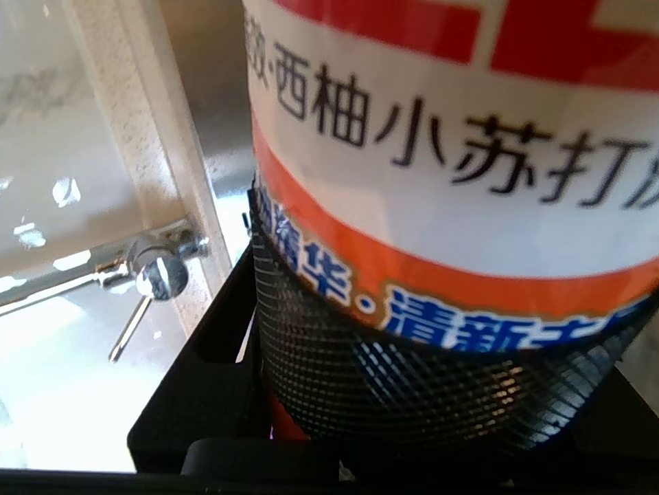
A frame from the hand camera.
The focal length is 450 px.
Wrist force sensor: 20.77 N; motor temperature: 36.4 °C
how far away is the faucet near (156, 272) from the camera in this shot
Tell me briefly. Approximately 43 centimetres.
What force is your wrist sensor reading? 20.77 N
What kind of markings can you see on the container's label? Printed Chinese characters
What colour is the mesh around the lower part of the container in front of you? Black
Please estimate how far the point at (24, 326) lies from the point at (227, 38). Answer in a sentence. I get 37 centimetres.
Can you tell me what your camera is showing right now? A close-up of a labelled container in front of dark gripper parts, with a shiny metal fixture and a pale, glossy surface to the left.
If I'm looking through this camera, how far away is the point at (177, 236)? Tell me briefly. Depth: 49 centimetres.
